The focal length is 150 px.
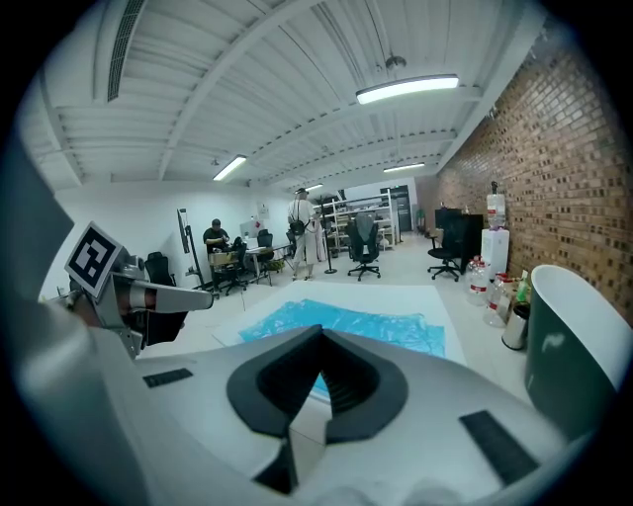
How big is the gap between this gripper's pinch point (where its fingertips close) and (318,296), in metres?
0.60

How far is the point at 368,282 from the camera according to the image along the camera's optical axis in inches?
93.34

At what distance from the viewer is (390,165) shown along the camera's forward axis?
382.0cm

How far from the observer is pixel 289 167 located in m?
3.65

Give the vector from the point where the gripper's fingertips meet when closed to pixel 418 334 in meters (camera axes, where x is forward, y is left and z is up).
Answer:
(0.226, -0.286, -0.183)

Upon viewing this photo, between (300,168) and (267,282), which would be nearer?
(267,282)

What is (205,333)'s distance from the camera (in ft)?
4.71

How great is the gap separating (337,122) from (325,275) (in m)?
2.74

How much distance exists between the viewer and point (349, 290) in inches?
27.73

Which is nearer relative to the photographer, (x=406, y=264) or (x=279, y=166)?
(x=406, y=264)

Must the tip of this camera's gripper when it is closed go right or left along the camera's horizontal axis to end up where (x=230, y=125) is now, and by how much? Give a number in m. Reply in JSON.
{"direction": "left", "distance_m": 1.301}

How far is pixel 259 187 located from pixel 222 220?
1.66 meters

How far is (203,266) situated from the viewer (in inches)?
113.55

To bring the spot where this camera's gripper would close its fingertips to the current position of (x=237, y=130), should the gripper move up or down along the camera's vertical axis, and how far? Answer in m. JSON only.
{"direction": "up", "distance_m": 1.952}

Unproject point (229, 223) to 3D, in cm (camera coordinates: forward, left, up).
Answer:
(348.7, 230.2, 67.8)

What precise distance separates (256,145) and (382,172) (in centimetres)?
365.6

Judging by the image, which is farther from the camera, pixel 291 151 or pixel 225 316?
pixel 291 151

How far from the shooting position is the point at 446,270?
1.98 metres

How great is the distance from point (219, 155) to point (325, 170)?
2.94 metres

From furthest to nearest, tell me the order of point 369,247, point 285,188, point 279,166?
1. point 285,188
2. point 279,166
3. point 369,247

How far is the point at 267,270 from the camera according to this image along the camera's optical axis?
3.67m

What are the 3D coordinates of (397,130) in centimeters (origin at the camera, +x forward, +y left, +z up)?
(213.5, -147.0, 223.1)

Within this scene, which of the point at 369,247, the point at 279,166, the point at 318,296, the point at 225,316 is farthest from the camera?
the point at 279,166

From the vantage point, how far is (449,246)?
1960mm

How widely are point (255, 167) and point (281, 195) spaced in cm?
173.3

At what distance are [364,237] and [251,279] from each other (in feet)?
8.63

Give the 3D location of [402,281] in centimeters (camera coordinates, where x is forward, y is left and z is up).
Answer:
(217.1, -134.1, -50.4)
